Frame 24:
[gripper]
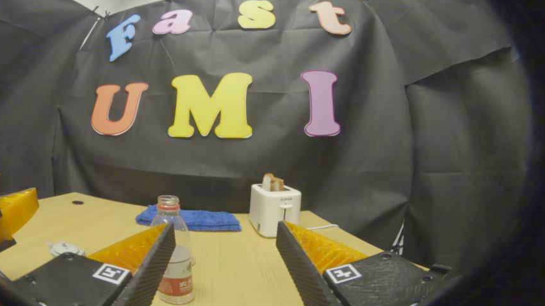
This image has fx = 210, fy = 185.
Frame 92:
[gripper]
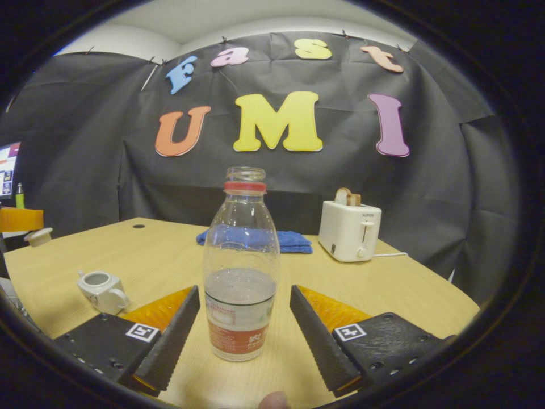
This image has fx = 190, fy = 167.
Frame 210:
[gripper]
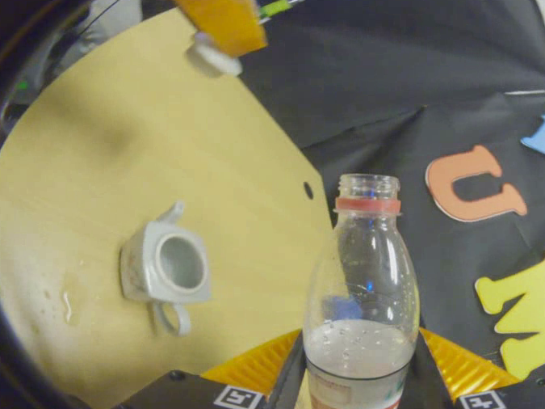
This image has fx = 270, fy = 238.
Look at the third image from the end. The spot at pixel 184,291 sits 22.6 cm from the camera.
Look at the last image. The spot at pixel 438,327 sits 50.0 cm from the camera.
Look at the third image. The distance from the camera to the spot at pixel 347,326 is 9.5 cm.
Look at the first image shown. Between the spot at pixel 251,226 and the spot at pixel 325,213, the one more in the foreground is the spot at pixel 251,226.
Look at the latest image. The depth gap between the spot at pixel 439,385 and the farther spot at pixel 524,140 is 49.7 cm.
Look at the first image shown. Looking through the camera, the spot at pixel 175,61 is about 87.7 cm away.
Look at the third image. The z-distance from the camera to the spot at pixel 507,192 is 54.1 cm.
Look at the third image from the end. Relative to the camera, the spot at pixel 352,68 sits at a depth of 89.7 cm.
